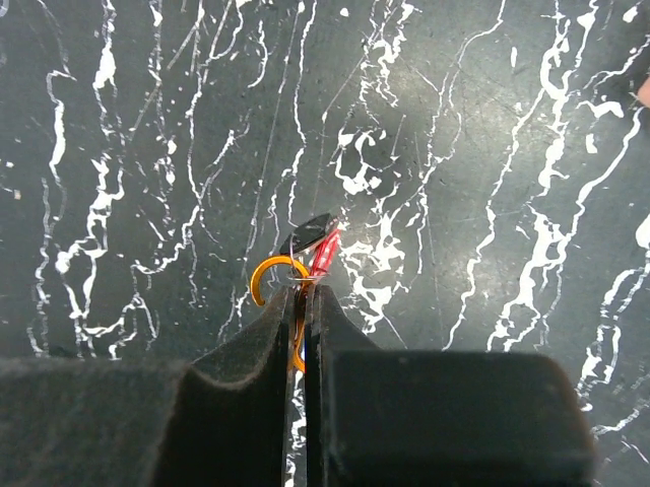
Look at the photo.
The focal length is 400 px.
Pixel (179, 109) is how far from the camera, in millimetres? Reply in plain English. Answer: The camera is 274 mm from pixel (179, 109).
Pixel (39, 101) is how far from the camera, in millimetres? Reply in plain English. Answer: The camera is 292 mm from pixel (39, 101).
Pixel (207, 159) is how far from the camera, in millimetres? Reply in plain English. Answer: The camera is 281 mm from pixel (207, 159).
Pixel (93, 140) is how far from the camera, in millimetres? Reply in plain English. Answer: The camera is 293 mm from pixel (93, 140).
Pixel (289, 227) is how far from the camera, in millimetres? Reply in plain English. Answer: The camera is 284 mm from pixel (289, 227).
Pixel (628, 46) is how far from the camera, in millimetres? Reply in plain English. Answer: The camera is 217 mm from pixel (628, 46).
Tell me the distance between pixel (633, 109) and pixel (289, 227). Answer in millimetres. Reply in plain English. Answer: It comes to 219 mm.
